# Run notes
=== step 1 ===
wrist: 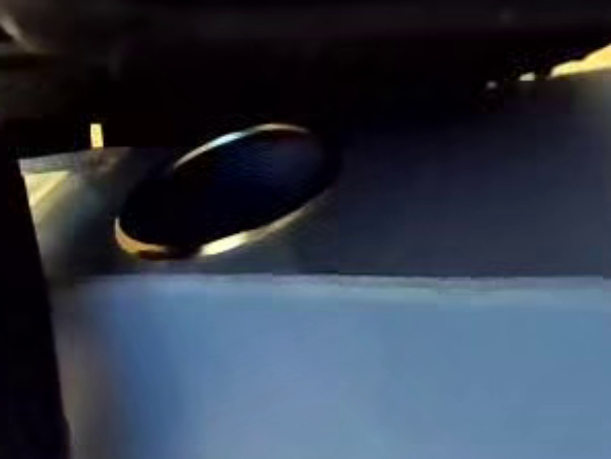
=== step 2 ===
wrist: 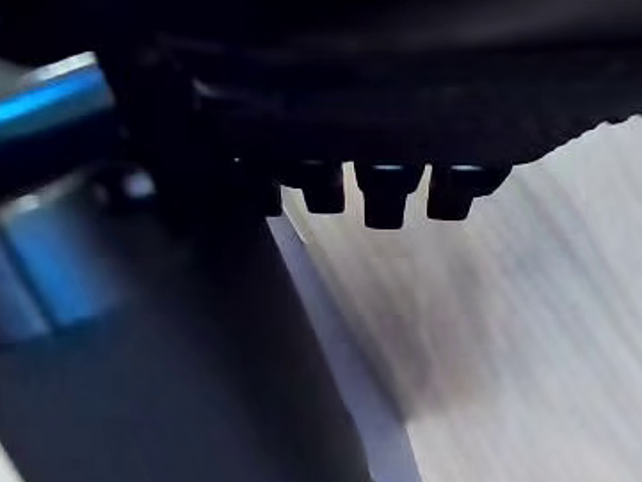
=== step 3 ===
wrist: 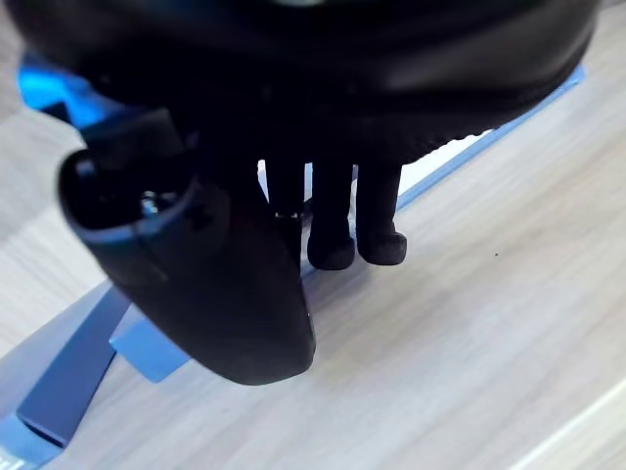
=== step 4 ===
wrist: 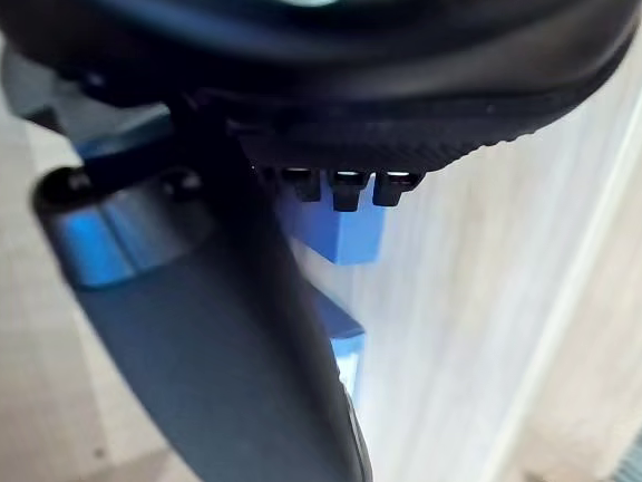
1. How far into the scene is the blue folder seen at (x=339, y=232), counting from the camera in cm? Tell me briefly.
Depth: 19.5 cm.
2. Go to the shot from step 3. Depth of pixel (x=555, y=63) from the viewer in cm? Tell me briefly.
Looks like 5.1 cm.
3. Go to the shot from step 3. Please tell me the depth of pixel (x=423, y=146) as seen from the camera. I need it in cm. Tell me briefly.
About 6.5 cm.
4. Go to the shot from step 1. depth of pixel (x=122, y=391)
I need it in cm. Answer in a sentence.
I'd estimate 6.9 cm.
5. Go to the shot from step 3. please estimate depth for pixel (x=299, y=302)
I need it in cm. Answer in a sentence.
I'd estimate 8.6 cm.
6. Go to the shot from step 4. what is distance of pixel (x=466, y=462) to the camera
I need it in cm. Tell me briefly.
Roughly 20.3 cm.
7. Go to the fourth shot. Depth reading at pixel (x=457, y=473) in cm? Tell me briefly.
21.2 cm, roughly.
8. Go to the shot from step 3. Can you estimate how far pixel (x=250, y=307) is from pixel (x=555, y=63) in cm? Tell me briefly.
~7.7 cm
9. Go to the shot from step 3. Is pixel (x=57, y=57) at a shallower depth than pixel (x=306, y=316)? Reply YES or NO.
YES
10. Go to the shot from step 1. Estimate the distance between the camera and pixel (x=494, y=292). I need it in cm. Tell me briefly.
Around 5.7 cm.
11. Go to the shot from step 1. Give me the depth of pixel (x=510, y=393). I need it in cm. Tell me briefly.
Roughly 6.1 cm.
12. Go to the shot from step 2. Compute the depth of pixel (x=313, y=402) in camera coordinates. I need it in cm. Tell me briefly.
Close to 6.3 cm.
